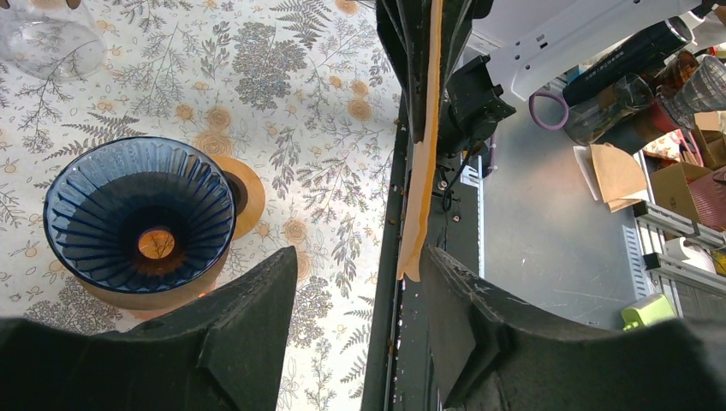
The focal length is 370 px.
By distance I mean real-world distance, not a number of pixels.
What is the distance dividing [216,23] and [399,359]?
51.2 centimetres

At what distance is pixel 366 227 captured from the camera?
489 millimetres

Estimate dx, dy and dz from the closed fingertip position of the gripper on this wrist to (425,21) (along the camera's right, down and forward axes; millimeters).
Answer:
(28, -98, 5)

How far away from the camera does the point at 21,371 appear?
34 millimetres

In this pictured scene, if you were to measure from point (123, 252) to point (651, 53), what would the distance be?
837mm

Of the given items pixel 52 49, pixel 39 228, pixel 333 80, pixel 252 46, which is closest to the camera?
pixel 39 228

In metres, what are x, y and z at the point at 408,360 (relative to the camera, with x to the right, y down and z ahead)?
(0.053, 0.182, 0.444)

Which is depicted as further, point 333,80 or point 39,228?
point 333,80

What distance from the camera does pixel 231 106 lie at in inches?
18.71

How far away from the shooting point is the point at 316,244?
1.484 feet

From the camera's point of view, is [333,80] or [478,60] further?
[333,80]

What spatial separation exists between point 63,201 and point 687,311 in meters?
0.95

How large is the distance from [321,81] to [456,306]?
0.51 m

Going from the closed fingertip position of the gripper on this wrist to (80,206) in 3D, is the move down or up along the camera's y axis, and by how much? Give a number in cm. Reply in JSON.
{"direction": "up", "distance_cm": 2.0}

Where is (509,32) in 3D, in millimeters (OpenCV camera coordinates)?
(300, -366, 755)

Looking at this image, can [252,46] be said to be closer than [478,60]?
No

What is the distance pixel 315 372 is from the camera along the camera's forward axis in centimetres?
39.8

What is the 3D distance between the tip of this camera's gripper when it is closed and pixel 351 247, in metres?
0.32

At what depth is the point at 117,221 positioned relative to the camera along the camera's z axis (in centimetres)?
24.6

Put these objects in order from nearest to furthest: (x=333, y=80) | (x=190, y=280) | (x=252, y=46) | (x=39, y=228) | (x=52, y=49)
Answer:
(x=190, y=280) → (x=39, y=228) → (x=52, y=49) → (x=252, y=46) → (x=333, y=80)

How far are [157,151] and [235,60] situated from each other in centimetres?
32.2

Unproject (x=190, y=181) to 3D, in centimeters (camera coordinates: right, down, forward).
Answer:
(-11.8, -1.9, 24.9)

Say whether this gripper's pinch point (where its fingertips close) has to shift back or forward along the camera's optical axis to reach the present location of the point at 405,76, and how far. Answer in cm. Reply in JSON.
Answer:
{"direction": "forward", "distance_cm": 4.1}

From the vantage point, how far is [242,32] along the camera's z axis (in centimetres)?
52.5

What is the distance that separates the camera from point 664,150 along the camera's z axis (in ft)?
7.94

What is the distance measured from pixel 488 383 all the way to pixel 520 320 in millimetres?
14

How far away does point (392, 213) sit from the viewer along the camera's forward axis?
518mm
